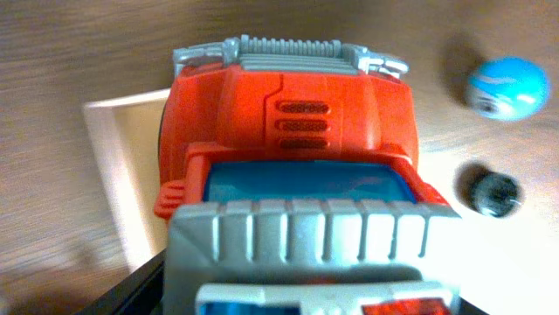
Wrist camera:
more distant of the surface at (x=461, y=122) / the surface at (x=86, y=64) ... the surface at (x=461, y=122)
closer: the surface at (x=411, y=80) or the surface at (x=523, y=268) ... the surface at (x=411, y=80)
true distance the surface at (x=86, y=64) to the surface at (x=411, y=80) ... 31.8 cm
